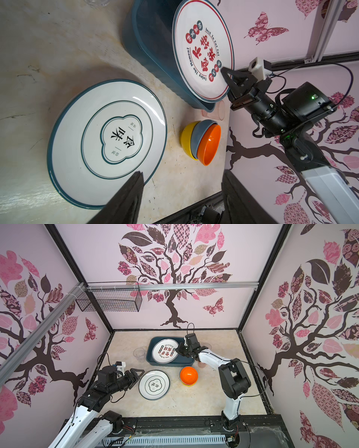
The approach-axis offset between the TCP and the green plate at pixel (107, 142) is 11.2 centimetres.
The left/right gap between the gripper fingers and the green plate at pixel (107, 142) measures 12.7 centimetres left.
